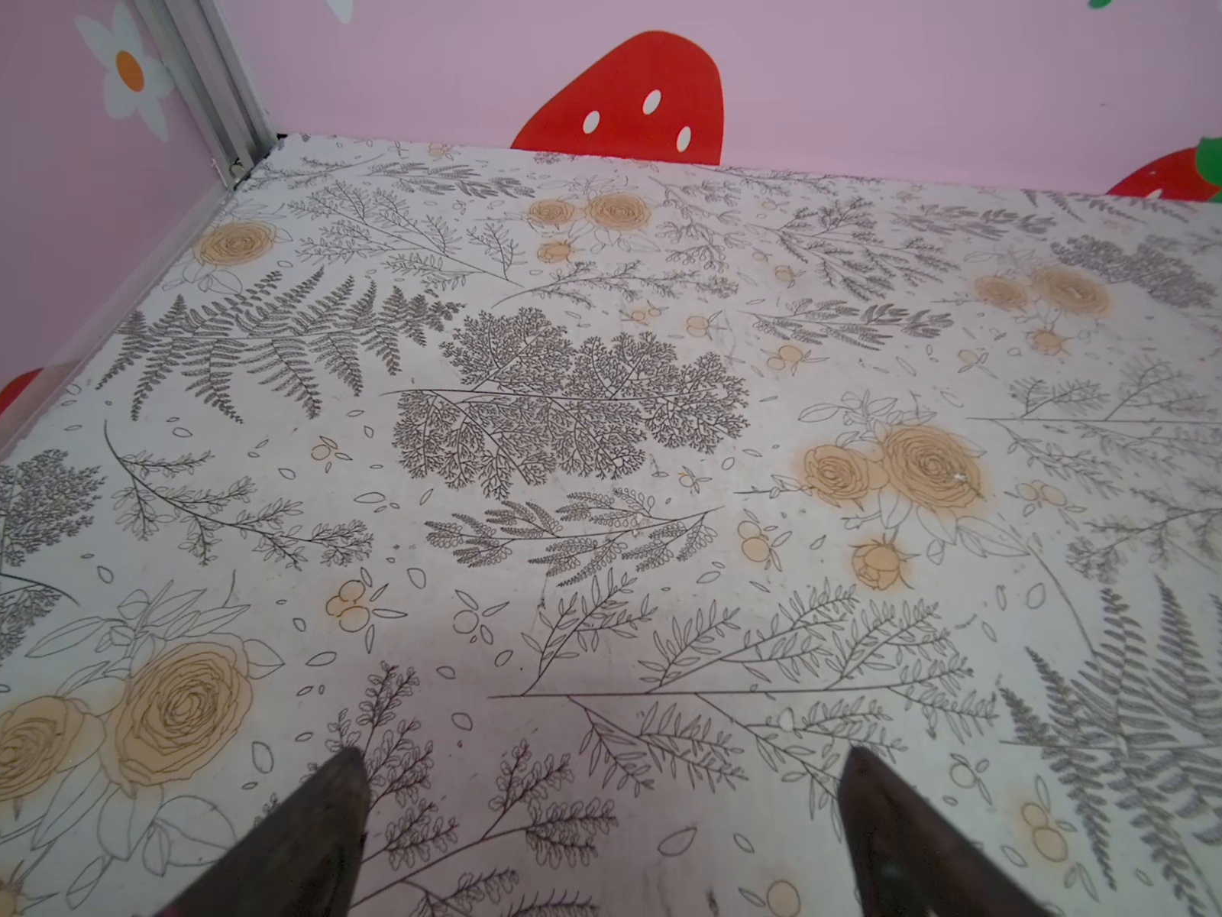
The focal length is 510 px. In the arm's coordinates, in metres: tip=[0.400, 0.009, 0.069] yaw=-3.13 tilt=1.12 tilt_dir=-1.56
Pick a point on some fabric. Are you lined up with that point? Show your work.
Fabric: at (600, 485)
Where the gripper would land if it went straight down: (606, 814)
Gap right in the picture: about -0.003 m
Gap up in the picture: about 0.103 m
Picture right, in the arm's axes = (cos(yaw), sin(yaw)) = (cos(-3.13), sin(-3.13)) = (-1.000, -0.012)
Picture up, in the arm's axes = (-sin(yaw), cos(yaw)) = (0.012, -1.000)
Move = gap right * picture right + gap up * picture up = -0.003 * (-1.000, -0.012) + 0.103 * (0.012, -1.000) = (0.004, -0.103) m
New position = tip + move = (0.400, 0.009) + (0.004, -0.103) = (0.404, -0.094) m
Length of the move = sqrt(0.004^2 + (-0.103)^2) = 0.103 m
Lined up (within 0.02 m)? 0.103 >= 0.02, so no
